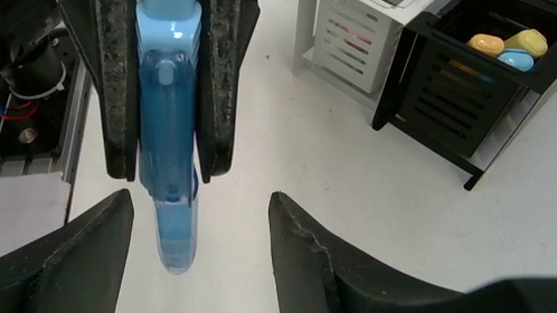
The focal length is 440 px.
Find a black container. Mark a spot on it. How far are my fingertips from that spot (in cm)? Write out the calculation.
Where the fingertips would meet: pixel (199, 203), depth ≈ 14.9 cm
Black container: pixel (447, 94), depth ≈ 36.1 cm
Ahead = object depth − fingertip depth = 36.1 − 14.9 = 21.2 cm
Right of the fingertips ≈ 19.7 cm
Down from the fingertips ≈ -6.6 cm
Straight-line distance = √(ahead² + right² + down²) = √(21.2² + 19.7² + (-6.6)²) = 29.7 cm
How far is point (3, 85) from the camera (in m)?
0.51
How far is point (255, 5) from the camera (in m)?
0.14
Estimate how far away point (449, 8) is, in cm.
34.5
